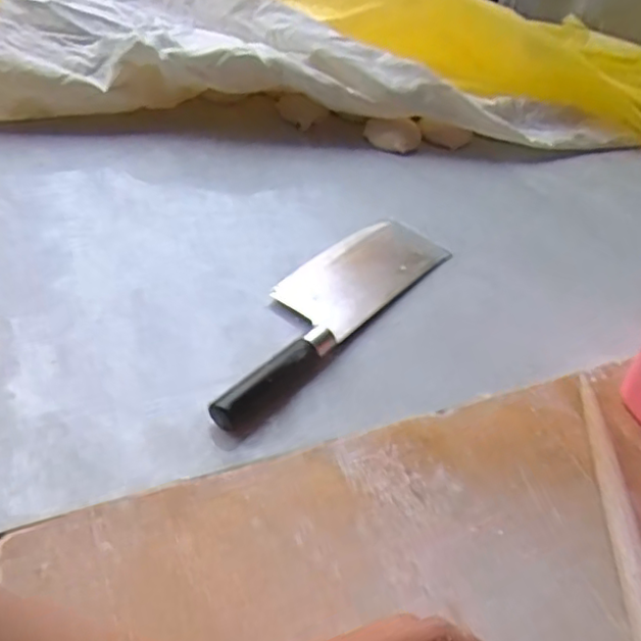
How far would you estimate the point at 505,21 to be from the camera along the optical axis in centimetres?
74.2

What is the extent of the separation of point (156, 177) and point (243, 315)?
214 mm

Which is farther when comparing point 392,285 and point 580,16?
point 580,16

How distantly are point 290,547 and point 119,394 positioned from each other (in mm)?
170

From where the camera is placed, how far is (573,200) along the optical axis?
73.4 centimetres

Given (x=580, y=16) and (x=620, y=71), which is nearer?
(x=620, y=71)

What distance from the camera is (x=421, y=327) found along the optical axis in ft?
1.845

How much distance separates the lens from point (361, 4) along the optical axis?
0.810 m

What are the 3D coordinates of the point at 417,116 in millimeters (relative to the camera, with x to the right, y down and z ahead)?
(113, -236, 781)

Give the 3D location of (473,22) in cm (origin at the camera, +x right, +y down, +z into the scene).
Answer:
(17.0, -33.2, 75.2)

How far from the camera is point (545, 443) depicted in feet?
1.607

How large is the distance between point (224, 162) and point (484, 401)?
37.3 centimetres

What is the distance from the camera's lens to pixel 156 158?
70.2 cm

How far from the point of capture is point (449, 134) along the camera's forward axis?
78.0 cm

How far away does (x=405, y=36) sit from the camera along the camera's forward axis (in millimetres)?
798

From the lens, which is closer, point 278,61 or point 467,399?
point 467,399

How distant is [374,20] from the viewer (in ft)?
2.662

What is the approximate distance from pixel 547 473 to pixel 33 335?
1.289ft

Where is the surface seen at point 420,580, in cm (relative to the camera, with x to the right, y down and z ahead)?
(6.0, 15.7, 40.6)

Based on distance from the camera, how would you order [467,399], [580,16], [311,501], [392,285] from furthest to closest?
[580,16] → [392,285] → [467,399] → [311,501]

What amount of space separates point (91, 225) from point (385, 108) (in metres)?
0.350

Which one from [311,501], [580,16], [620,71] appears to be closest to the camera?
[311,501]

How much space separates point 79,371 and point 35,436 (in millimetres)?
64
